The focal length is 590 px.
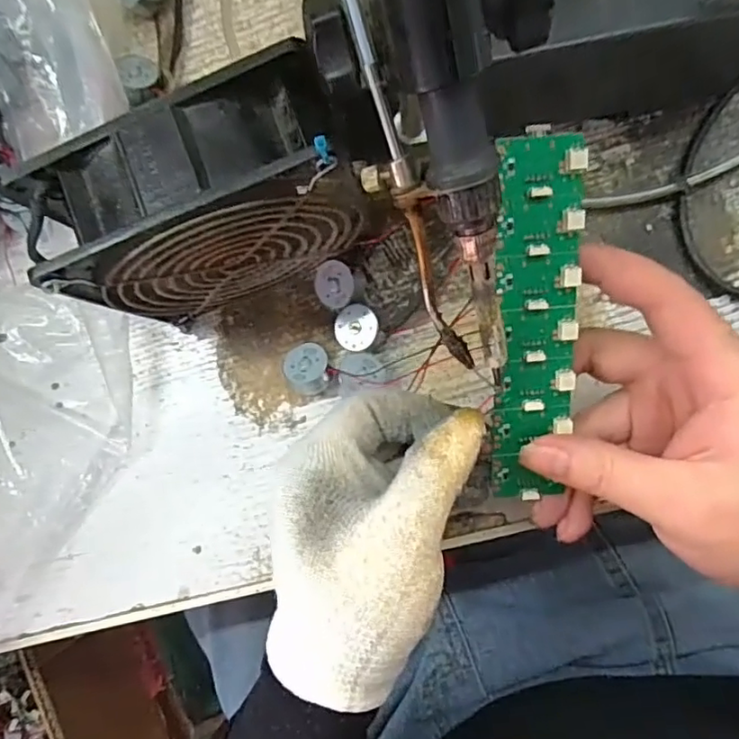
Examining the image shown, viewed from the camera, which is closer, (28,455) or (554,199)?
(554,199)

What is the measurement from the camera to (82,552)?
0.32 metres

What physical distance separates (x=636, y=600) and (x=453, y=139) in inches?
12.69

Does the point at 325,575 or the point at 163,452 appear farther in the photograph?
the point at 163,452

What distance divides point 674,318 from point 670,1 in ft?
0.40

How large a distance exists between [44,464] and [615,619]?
359 millimetres

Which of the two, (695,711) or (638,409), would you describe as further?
(695,711)

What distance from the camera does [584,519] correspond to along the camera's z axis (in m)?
0.25

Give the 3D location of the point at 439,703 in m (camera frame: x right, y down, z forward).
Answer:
(0.045, 0.217, 0.367)

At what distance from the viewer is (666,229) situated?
11.64 inches

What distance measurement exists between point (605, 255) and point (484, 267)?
52mm

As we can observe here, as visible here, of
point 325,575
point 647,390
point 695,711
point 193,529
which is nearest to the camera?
point 325,575

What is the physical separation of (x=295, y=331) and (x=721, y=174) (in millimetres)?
219

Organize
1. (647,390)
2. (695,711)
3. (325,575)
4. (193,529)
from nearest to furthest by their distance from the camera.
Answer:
(325,575) < (647,390) < (193,529) < (695,711)

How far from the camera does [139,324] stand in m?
0.32

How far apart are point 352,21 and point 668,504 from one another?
18.6 centimetres

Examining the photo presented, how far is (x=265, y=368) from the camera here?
31.5 centimetres

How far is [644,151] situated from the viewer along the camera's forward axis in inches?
11.84

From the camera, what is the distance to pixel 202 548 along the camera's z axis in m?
0.31

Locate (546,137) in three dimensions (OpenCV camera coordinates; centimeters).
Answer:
(6.1, -8.0, 21.2)

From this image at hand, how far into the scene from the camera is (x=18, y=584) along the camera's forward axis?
1.050 ft

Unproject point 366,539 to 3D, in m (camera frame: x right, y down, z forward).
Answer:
(-0.001, 0.062, 0.208)

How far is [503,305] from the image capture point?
0.741 ft
